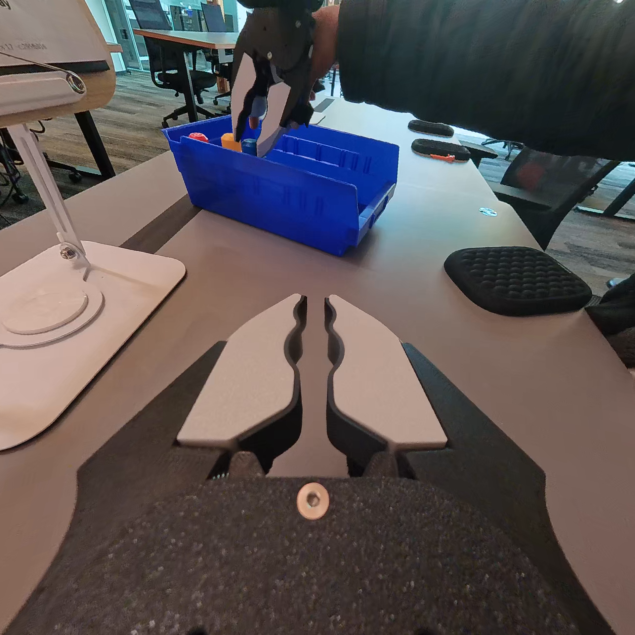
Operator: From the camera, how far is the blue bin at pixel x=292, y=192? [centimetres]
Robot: 33.1cm
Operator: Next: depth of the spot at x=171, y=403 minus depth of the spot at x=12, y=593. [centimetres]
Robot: -6.6cm
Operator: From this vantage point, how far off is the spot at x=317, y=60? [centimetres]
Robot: 32.8cm
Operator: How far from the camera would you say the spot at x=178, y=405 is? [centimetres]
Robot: 7.1cm
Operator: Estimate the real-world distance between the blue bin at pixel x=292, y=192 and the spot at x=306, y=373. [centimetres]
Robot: 22.6cm
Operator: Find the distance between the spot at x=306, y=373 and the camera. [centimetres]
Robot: 24.4cm
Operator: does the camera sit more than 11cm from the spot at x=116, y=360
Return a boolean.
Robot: True
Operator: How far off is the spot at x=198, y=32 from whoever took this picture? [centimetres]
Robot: 268.9cm
